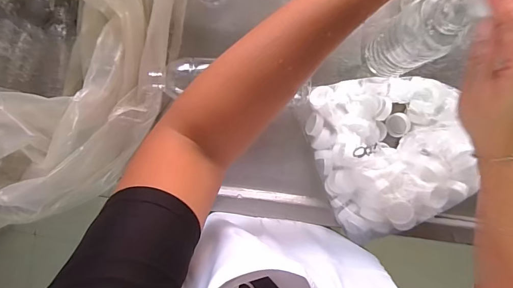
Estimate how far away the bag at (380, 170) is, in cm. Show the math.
Edge pixels: (372, 77), (410, 228)
Actual size ≈ 20.4 cm
Apparent size = sqrt((410 - 372)^2 + (228 - 77)^2) = 156 px
Focal length ≈ 360 px
Depth = focal length * actual size / apparent size = 360 * 20.4 / 156 = 47.1 cm
